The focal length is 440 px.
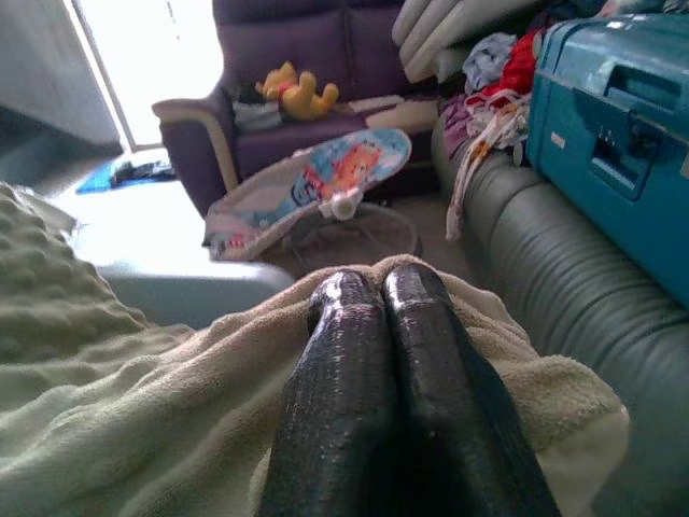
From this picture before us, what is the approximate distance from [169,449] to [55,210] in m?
0.266

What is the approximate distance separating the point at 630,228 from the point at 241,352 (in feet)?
2.072

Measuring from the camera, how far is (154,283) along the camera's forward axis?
359 mm

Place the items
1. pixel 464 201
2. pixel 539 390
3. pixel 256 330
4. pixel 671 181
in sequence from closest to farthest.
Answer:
1. pixel 539 390
2. pixel 256 330
3. pixel 671 181
4. pixel 464 201

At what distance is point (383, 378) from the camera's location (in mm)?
61

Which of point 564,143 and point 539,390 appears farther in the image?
point 564,143

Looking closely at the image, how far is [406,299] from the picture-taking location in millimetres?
78

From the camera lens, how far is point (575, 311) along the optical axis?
615 millimetres

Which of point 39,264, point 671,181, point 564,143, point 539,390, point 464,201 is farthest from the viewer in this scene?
point 464,201

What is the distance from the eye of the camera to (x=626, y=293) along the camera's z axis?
56.9 cm

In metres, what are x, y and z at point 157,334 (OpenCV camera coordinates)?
(-0.106, 0.045, 0.247)

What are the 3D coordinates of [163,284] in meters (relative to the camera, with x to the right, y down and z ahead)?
(-0.149, 0.025, 0.358)

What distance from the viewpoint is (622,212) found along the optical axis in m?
0.598

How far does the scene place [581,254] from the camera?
2.142 ft

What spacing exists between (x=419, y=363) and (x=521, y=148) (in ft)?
3.112

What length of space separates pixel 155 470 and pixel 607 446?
0.089 meters

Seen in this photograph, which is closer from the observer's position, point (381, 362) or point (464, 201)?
point (381, 362)

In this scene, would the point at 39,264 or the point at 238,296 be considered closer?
the point at 39,264

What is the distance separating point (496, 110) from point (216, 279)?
0.886 metres

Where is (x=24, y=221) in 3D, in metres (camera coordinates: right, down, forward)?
(-0.192, -0.019, 0.261)

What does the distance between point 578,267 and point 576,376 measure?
629 millimetres

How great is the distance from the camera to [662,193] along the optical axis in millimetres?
520

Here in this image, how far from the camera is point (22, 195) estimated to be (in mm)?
288
